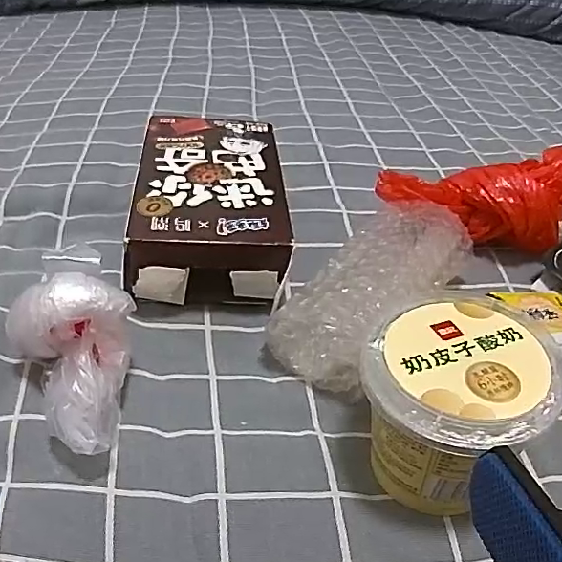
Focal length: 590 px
Pushing it away from the image centre, which direction does the red plastic bag at (505, 201) go: left or right? Right
Imagine arms parked at each side of the frame. Which arm, right or left, would need to stretch more to reach the yellow yogurt cup? Left
